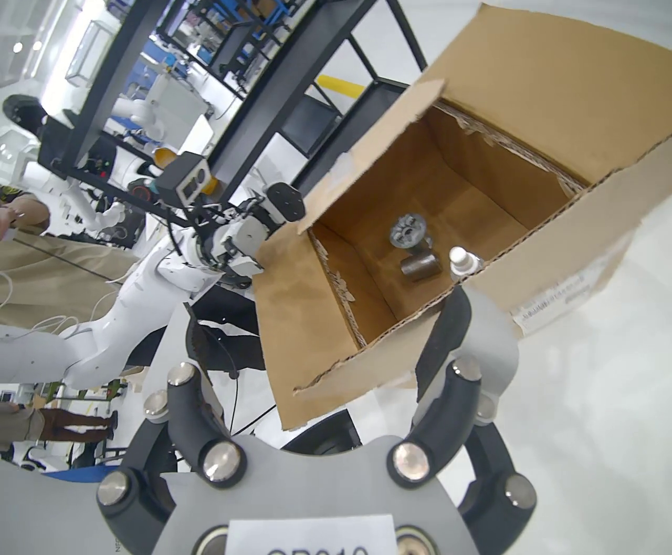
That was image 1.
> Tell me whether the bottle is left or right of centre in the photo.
right
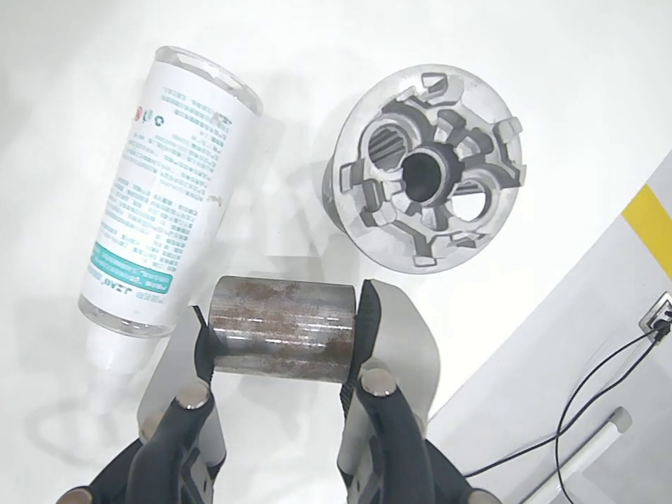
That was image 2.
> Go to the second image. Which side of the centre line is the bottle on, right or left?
left
